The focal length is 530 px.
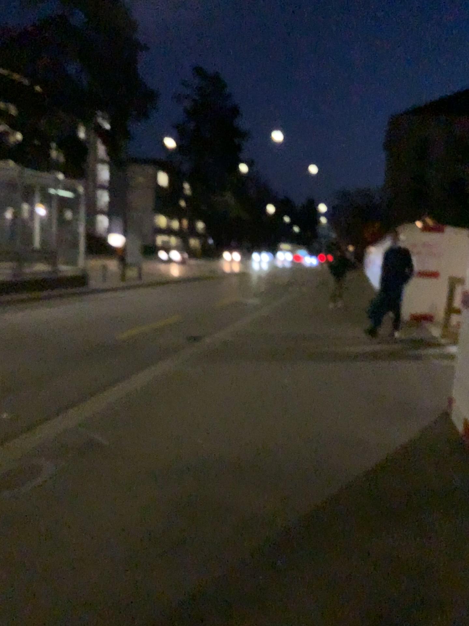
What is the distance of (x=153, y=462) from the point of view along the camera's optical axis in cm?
330

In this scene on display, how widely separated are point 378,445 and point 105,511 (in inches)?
81.1

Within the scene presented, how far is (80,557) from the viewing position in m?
2.25

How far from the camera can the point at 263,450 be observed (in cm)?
361

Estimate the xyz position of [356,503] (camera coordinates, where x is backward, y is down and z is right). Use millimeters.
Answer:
(-2879, 1082, 674)

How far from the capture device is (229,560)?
2277 mm

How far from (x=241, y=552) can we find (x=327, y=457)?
1338mm

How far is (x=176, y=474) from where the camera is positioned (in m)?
3.13

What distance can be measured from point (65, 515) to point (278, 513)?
1.06 m

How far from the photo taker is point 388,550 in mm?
2424

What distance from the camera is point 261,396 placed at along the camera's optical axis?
498cm

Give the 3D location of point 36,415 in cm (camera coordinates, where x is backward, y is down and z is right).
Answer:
(-420, 87, -157)

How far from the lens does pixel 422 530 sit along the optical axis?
8.57 ft

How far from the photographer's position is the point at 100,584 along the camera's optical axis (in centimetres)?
208

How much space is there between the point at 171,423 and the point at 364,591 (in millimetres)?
2212

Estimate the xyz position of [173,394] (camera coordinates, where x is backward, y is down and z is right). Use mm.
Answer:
(-4930, 821, -564)

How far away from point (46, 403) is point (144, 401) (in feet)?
2.75
